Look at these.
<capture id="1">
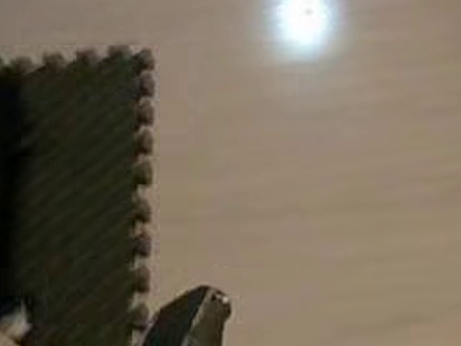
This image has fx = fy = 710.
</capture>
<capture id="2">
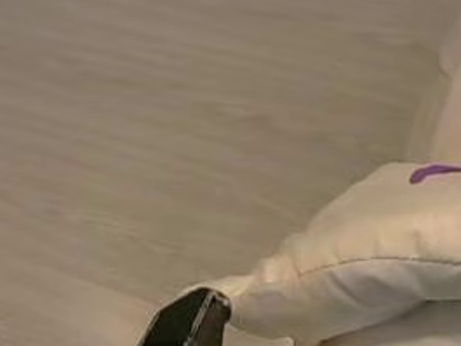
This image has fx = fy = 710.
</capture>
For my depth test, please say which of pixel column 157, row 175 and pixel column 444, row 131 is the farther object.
pixel column 157, row 175
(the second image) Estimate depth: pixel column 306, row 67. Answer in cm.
106 cm
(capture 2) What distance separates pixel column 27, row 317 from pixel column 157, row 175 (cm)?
26 cm
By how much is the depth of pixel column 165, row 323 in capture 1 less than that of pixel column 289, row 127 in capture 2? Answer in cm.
92 cm
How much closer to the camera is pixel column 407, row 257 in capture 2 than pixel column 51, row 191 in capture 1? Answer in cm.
73 cm
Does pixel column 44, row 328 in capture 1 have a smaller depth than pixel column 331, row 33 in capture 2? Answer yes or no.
yes
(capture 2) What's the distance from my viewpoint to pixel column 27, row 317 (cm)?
95 cm
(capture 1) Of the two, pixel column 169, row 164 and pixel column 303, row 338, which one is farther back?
pixel column 169, row 164
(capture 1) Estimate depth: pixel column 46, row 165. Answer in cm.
107 cm
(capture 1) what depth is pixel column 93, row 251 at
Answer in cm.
99 cm
